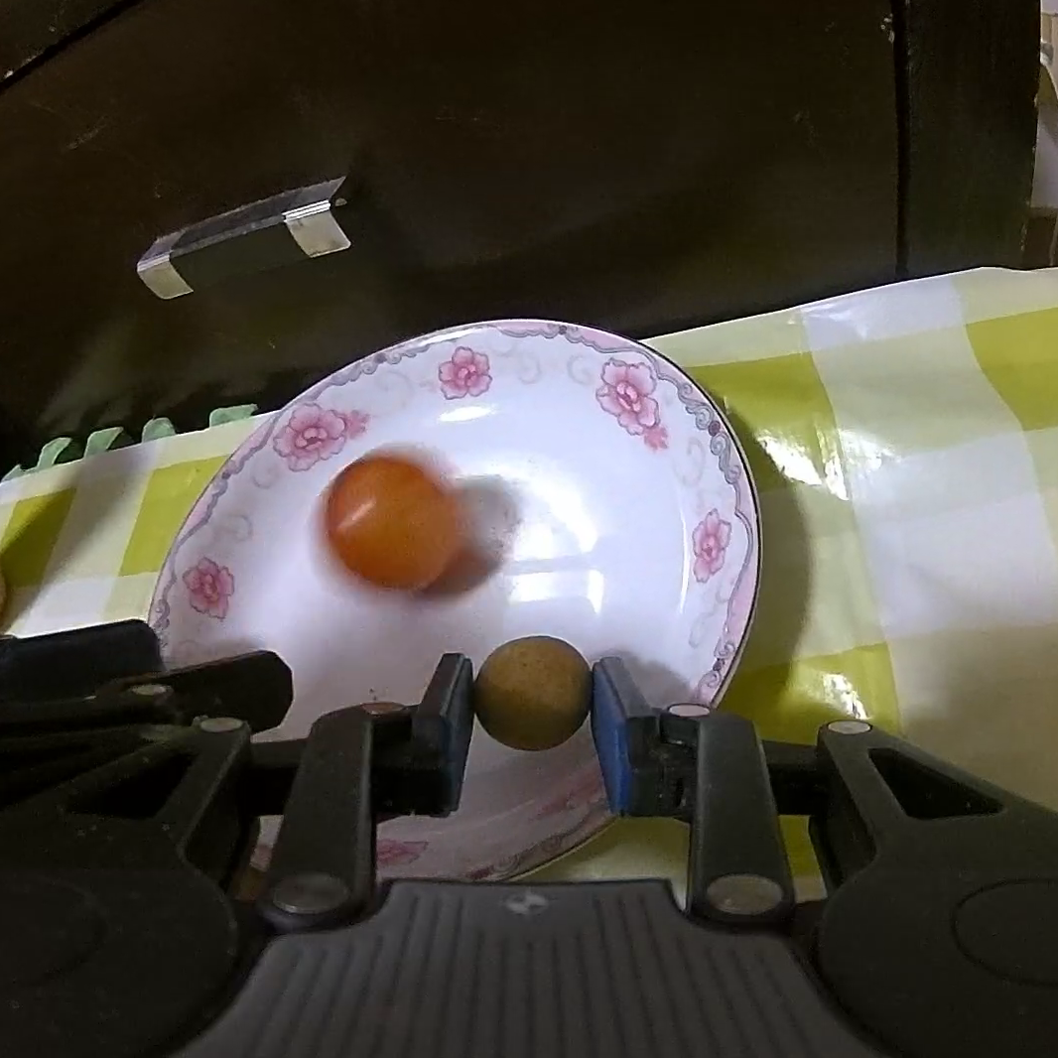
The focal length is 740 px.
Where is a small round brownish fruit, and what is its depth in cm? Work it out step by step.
Pixel: (532, 693)
Edges: (532, 636), (532, 751)
Apparent size = 751 - 636 = 115 px
Actual size ~ 2.3 cm
Depth = focal length * actual size / apparent size = 740 * 2.3 / 115 = 14.8 cm
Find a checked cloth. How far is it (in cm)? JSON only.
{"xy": [1015, 508], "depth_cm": 17.8}
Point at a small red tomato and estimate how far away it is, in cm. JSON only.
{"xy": [392, 521], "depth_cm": 19.9}
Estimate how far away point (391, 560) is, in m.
0.202
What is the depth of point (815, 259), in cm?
23.3
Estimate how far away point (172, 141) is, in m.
0.223
